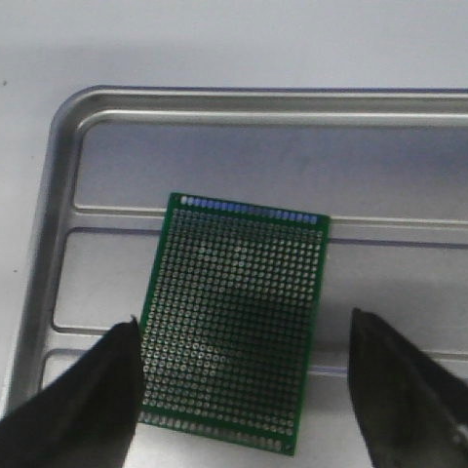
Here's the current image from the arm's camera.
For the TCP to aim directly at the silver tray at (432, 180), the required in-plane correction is 0.068 m right and 0.023 m up.
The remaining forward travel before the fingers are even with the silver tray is 0.074 m.
